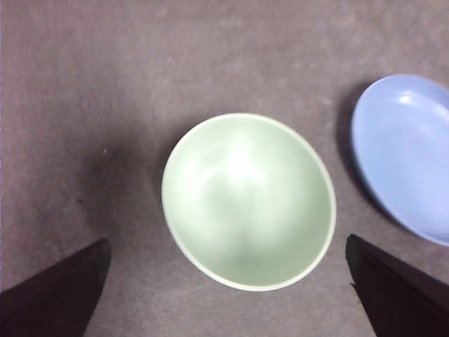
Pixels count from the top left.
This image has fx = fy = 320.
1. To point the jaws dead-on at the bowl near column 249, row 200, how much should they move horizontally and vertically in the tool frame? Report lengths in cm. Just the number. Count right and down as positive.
(1.7, 5.9)
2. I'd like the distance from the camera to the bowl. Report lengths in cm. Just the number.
29.3
